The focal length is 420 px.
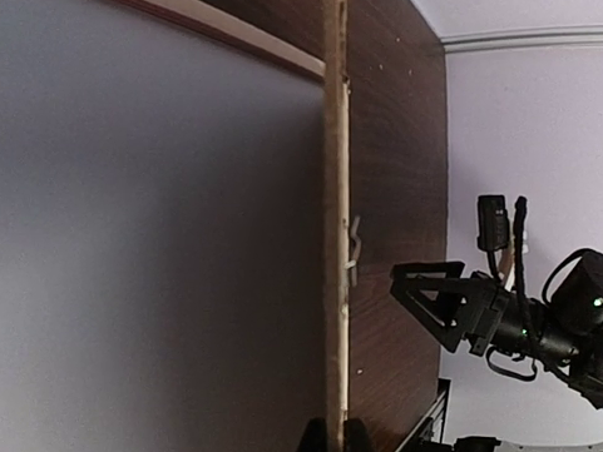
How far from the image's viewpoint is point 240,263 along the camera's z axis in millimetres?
282

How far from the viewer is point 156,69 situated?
8.38 inches

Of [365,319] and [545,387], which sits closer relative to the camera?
[365,319]

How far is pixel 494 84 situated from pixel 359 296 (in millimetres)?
578

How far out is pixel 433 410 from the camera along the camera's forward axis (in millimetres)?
734

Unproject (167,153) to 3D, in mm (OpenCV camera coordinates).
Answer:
(-75, -40, 225)

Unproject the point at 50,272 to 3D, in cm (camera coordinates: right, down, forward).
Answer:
(-11.5, 2.1, 16.9)

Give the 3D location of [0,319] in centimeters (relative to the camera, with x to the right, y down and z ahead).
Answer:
(-13.0, 4.0, 14.7)

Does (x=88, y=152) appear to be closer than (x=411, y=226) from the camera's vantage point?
Yes

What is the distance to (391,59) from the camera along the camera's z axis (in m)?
0.511

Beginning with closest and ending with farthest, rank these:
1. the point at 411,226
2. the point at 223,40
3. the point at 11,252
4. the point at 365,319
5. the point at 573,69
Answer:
the point at 11,252
the point at 223,40
the point at 365,319
the point at 411,226
the point at 573,69

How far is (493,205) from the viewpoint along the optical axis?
35.5cm

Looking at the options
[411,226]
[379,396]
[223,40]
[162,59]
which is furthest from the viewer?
[411,226]

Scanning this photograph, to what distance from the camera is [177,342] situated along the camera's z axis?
0.235 m

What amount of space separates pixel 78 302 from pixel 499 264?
0.336m

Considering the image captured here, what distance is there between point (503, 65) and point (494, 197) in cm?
53.9

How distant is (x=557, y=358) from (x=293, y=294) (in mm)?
262

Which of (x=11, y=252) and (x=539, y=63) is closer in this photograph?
(x=11, y=252)

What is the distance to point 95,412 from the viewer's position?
18.5 centimetres

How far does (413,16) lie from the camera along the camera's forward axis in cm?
58.4

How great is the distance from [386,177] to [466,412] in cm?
58.8

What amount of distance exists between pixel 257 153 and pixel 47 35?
0.165 m

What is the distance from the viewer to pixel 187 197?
0.791 feet
